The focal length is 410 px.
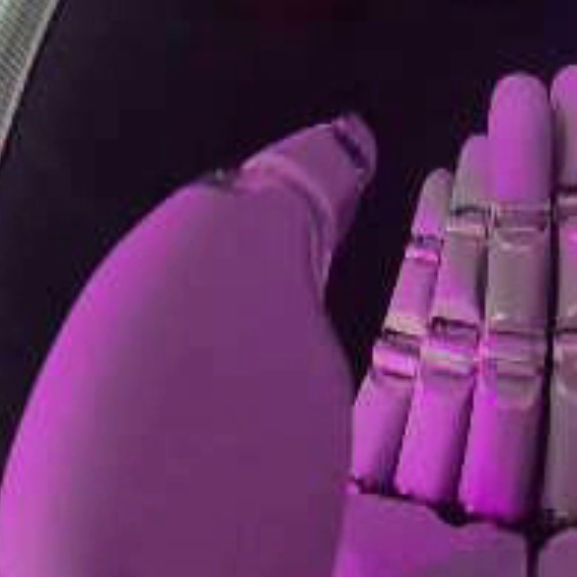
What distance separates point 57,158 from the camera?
1.010 metres

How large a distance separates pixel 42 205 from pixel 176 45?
0.508m

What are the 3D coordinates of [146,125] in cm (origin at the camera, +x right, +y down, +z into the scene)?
(-33.8, -30.3, 88.6)

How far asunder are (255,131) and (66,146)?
61.4 centimetres

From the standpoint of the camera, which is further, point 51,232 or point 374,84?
point 51,232

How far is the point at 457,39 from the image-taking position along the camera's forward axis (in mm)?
624

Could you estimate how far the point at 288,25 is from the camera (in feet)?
2.577

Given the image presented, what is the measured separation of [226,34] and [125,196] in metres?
0.378

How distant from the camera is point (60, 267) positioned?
2.993 ft

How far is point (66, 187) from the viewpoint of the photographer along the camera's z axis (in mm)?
964

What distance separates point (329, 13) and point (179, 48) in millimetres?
386

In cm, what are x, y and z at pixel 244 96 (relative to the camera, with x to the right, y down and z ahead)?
(-9.4, -31.7, 79.0)

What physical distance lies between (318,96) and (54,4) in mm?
1248

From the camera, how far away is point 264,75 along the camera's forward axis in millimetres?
781

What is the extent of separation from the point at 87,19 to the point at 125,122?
1.646 feet

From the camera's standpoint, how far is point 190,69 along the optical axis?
867 mm

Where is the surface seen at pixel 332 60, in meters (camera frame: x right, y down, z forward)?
(0.083, -0.354, 0.726)

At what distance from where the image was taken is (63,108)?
105.4 cm

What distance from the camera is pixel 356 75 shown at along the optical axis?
2.301 feet
